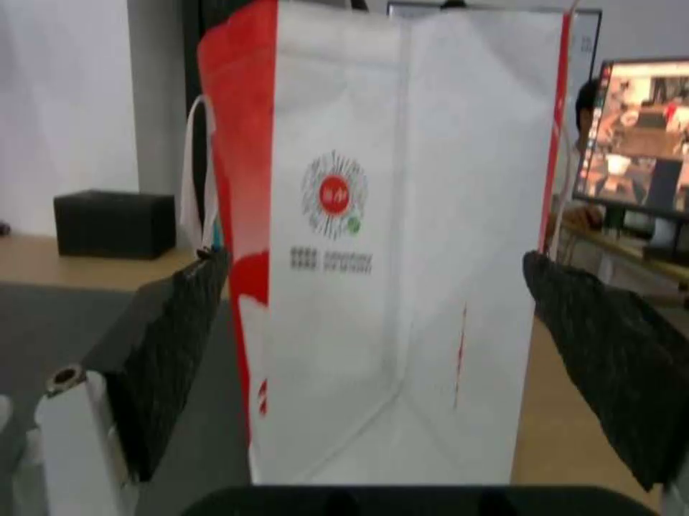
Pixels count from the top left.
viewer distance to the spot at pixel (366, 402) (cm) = 25.4
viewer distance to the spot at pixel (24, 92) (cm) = 80.8
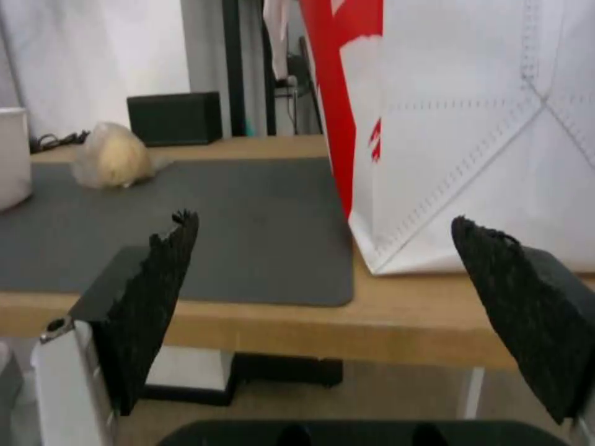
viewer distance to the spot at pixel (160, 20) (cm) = 80.7
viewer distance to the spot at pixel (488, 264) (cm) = 10.1
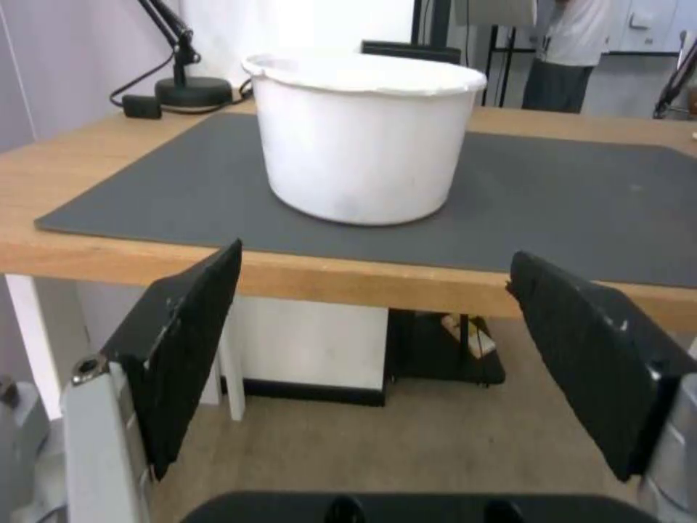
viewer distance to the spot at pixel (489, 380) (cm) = 125.5
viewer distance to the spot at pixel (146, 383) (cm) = 7.6
